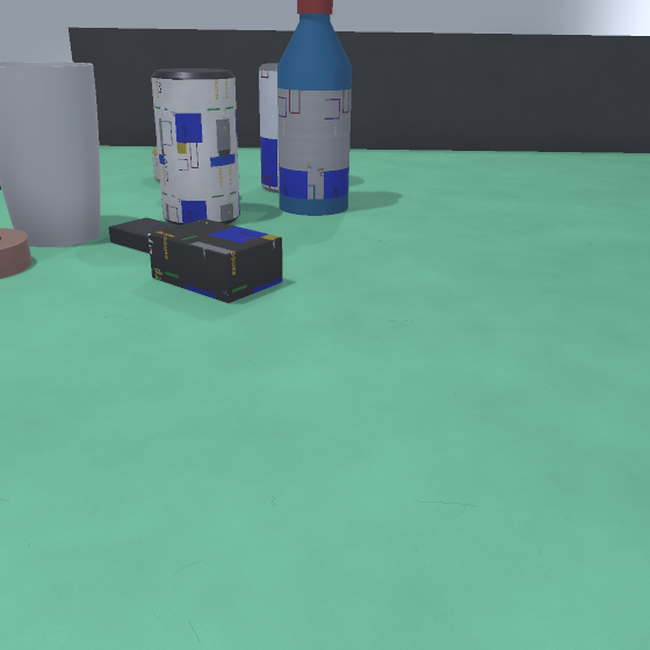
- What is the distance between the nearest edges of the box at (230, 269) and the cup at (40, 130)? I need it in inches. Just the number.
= 4.0
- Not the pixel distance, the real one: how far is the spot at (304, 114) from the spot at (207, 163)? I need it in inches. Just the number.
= 3.8
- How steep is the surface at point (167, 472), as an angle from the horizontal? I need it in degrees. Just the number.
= 0
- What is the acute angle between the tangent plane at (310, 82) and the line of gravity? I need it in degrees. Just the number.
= 0
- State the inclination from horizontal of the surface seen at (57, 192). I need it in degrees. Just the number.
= 85
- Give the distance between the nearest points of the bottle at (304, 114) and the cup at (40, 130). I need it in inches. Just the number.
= 6.1
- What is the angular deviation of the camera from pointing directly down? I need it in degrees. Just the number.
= 67
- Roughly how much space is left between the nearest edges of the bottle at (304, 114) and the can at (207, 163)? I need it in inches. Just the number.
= 1.7
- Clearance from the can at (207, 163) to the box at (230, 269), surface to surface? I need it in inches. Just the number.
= 3.3
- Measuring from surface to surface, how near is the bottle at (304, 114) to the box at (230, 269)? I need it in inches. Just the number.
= 5.9
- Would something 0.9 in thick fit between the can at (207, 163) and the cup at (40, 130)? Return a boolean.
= True
